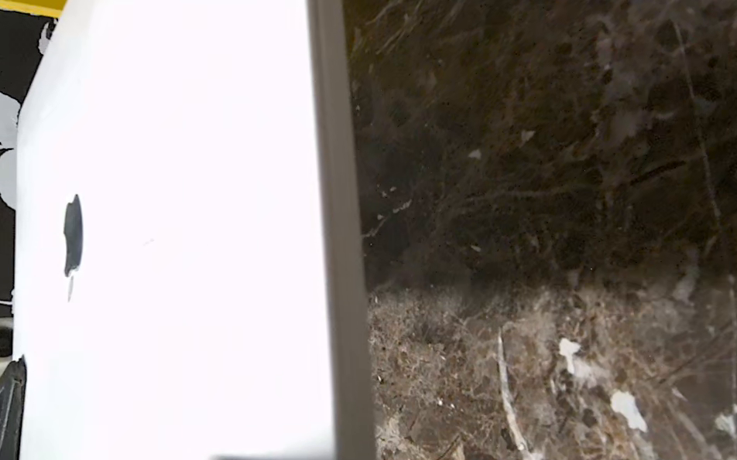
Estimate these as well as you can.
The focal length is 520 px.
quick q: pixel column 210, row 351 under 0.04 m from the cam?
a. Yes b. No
b

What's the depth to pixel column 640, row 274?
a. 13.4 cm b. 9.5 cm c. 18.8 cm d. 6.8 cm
c

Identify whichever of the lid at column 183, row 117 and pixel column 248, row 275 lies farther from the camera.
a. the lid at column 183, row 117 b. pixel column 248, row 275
a

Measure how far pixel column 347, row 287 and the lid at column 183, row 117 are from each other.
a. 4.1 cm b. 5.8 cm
b

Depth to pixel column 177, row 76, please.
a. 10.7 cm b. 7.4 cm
a

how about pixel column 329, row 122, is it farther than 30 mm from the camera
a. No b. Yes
b

